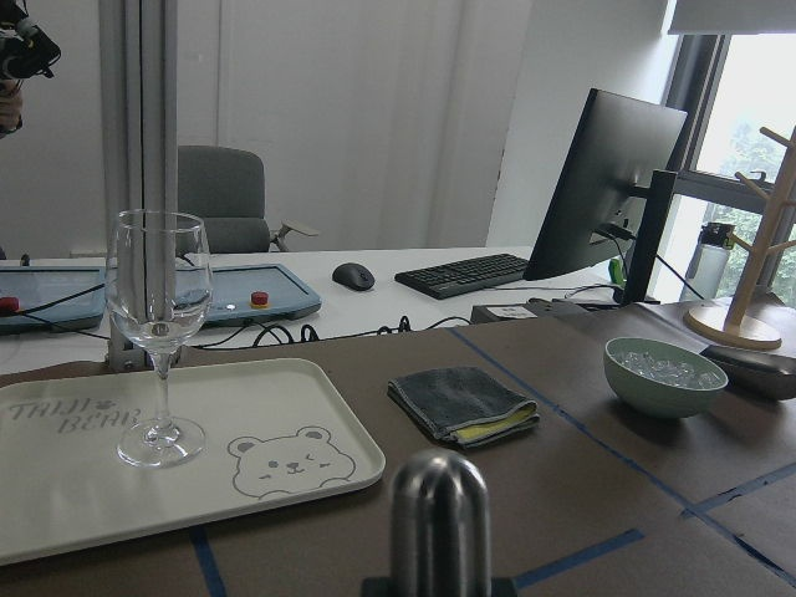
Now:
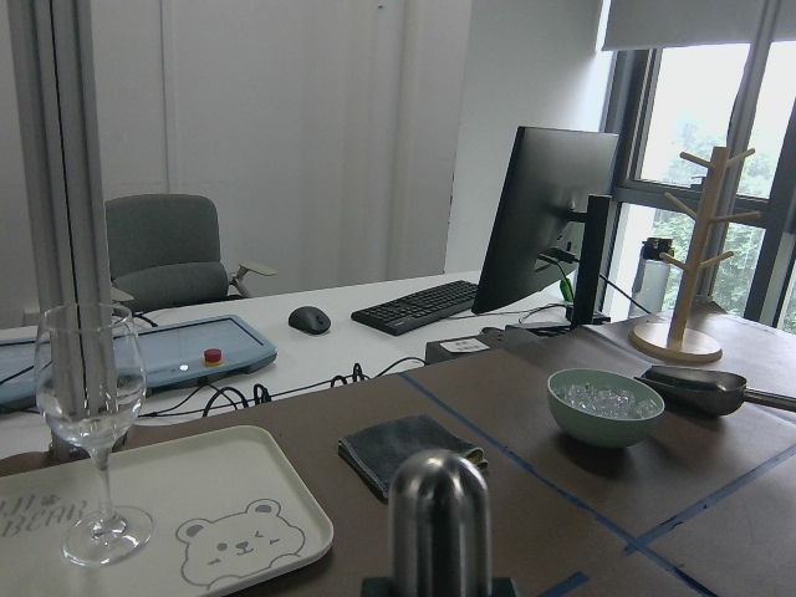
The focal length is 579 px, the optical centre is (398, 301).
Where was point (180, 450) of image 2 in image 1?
[232, 374]
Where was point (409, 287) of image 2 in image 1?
[453, 256]
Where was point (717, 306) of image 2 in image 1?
[776, 298]
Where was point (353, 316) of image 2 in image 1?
[397, 277]
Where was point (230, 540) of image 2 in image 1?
[281, 459]
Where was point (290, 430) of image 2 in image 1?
[339, 368]
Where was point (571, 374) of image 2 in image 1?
[629, 342]
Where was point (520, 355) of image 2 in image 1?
[571, 323]
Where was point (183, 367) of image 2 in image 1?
[230, 306]
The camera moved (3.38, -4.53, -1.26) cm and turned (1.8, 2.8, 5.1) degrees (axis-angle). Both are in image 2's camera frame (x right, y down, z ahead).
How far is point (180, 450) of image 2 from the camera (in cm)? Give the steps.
Match in image 1: (232, 374)
Lens distortion: small
Corrected for the turn = (232, 374) rotated by (-1.8, -2.8, -5.1) degrees = (208, 410)
Shift in y = 410 − 450 = -40 px
Pixels from centre = 410 − 301 = 109 px
Depth = (focal length × move down − pixels from centre × move ahead) ÷ shift = (579 × (-4.53) − 109 × (-1.26)) ÷ (-40) = (-2622.87 − (-137.34)) ÷ (-40) = -2485.53 ÷ (-40) = 62.1 cm
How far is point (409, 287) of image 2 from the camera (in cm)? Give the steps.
Match in image 1: (453, 256)
Lens distortion: small
Corrected for the turn = (453, 256) rotated by (-1.8, -2.8, -5.1) degrees = (421, 271)
Shift in y = 271 − 287 = -16 px
Pixels from centre = 271 − 301 = -30 px
Depth = (focal length × move down − pixels from centre × move ahead) ÷ shift = (579 × (-4.53) − (-30) × (-1.26)) ÷ (-16) = (-2622.87 − 37.8) ÷ (-16) = -2660.67 ÷ (-16) = 166.3 cm
